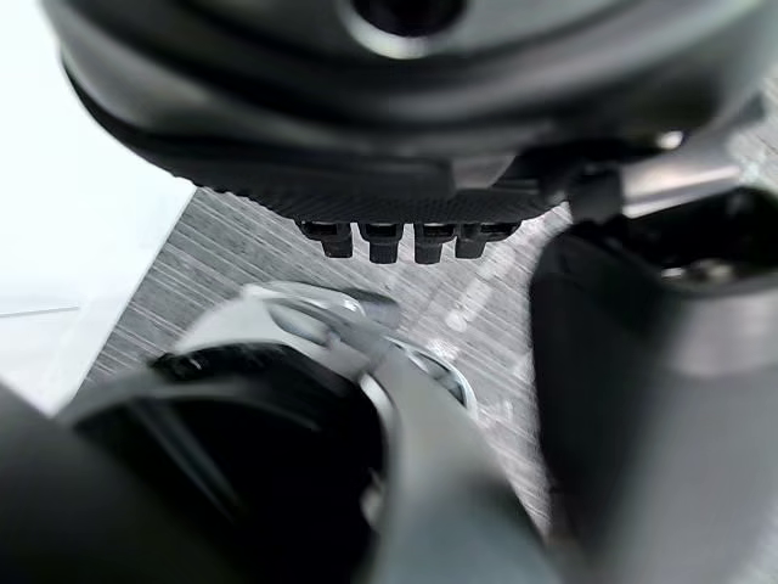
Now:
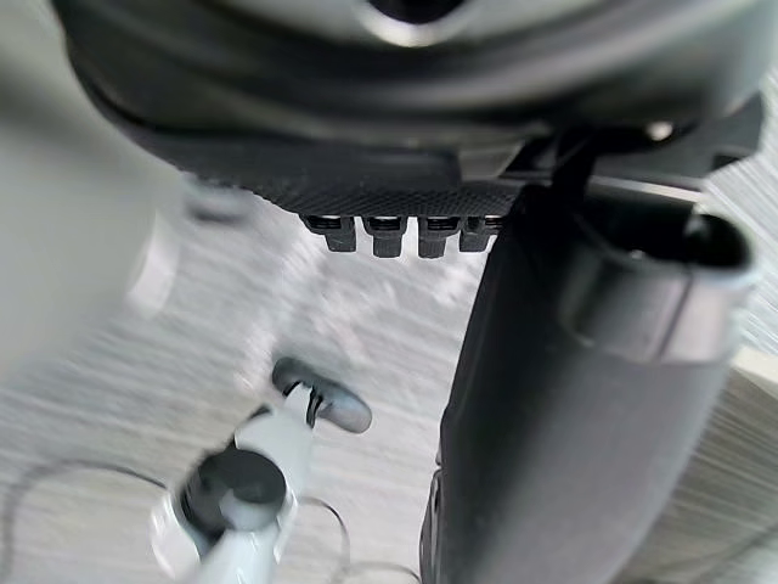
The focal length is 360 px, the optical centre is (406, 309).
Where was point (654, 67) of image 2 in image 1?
on the gripper
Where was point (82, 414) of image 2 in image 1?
hidden
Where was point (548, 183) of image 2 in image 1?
on the gripper
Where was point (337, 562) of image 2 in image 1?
out of view
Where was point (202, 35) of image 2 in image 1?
on the gripper
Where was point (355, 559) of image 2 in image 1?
out of view
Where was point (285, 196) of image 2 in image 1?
on the gripper
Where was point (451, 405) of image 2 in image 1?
on the gripper
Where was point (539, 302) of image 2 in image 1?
on the gripper
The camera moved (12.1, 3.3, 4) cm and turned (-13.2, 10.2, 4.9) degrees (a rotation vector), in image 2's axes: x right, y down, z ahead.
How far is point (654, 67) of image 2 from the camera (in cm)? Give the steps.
Match in image 1: it moves with the camera, so can't triangulate
Depth ≈ 3.6 cm
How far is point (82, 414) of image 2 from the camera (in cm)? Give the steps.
Match in image 1: hidden, so can't triangulate
Depth ≈ 58.9 cm
